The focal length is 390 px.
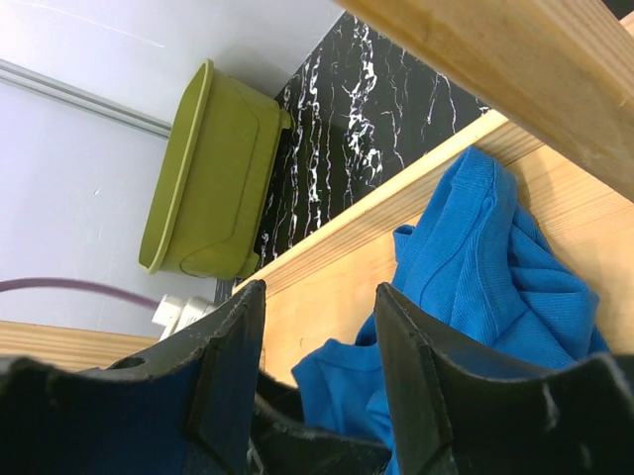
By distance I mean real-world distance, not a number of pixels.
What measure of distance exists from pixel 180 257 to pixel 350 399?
1.289 ft

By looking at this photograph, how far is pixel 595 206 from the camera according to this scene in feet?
0.772

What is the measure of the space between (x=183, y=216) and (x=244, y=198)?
10.8cm

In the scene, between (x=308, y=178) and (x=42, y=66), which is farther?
(x=42, y=66)

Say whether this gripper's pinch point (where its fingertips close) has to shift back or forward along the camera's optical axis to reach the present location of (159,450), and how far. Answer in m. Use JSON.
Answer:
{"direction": "back", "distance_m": 0.088}

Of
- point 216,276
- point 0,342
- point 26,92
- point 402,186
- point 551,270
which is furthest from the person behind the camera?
point 26,92

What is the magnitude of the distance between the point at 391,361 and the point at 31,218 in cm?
84.1

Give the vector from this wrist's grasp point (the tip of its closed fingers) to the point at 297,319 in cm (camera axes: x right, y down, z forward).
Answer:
(-2.9, 8.3, 36.3)

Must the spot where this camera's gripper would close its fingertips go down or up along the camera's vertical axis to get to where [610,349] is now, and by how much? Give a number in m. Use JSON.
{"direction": "down", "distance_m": 0.040}

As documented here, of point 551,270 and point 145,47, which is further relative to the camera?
point 145,47

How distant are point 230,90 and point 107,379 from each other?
0.674m

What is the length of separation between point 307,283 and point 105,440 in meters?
0.463

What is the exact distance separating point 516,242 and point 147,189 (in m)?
0.810

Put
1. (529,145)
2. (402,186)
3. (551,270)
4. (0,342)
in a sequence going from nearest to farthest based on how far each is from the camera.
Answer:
(551,270)
(529,145)
(402,186)
(0,342)

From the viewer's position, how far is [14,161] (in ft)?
2.425

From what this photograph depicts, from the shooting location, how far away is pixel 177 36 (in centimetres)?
68.9

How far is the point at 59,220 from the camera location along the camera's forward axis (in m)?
0.754

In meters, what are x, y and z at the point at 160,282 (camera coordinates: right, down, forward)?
(-0.340, 0.087, 0.822)

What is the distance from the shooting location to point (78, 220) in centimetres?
77.1

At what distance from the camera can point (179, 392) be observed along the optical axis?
64mm

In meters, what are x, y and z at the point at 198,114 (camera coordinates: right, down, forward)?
(-0.191, -0.199, 0.603)

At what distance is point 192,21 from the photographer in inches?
26.00

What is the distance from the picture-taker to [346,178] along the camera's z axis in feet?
1.656

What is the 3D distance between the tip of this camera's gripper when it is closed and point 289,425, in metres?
0.134

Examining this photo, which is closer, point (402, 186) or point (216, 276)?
point (402, 186)

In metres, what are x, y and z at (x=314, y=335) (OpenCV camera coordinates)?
(-0.008, 0.114, 0.468)

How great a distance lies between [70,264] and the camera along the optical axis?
74.1cm
